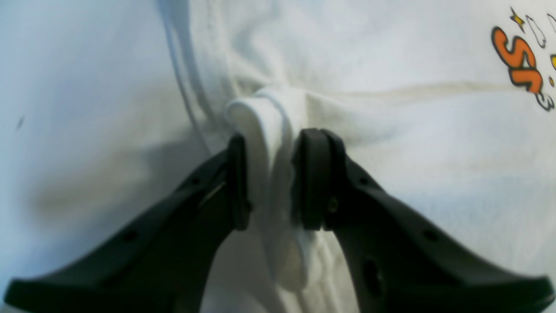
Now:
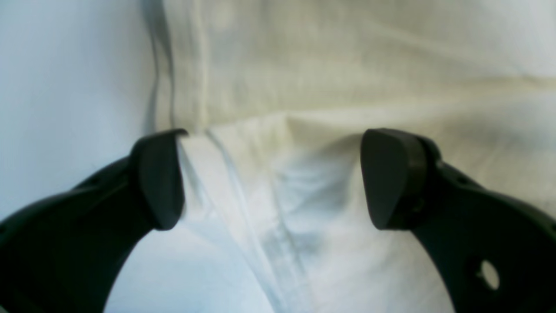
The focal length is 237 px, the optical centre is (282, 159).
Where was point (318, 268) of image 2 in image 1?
out of view
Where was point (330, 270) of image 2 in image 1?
out of view
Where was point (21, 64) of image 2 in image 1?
out of view
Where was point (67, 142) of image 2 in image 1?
out of view
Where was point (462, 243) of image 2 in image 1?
on the gripper
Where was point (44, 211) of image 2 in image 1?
on the gripper
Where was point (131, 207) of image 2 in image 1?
on the gripper
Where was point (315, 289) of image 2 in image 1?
out of view
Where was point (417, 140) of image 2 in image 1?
on the gripper
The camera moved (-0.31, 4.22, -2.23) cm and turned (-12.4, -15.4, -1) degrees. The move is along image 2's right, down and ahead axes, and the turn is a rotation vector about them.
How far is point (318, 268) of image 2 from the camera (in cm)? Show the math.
In image 1: out of view, so can't triangulate
Depth: about 13.6 cm
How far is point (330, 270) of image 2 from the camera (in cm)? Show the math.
In image 1: out of view, so can't triangulate
Depth: about 13.6 cm
